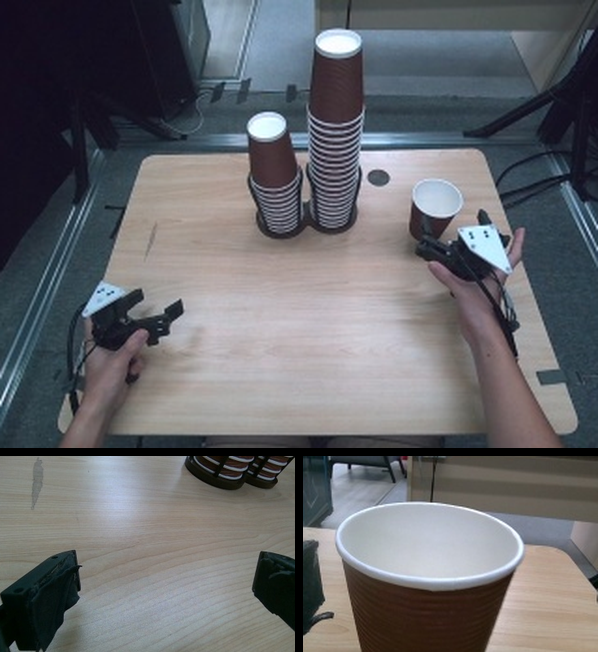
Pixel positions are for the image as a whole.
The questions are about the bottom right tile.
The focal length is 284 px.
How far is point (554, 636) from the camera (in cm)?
23.1
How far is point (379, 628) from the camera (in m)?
0.12
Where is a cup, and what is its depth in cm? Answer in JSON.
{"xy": [428, 598], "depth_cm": 10.1}
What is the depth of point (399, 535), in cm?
16.8
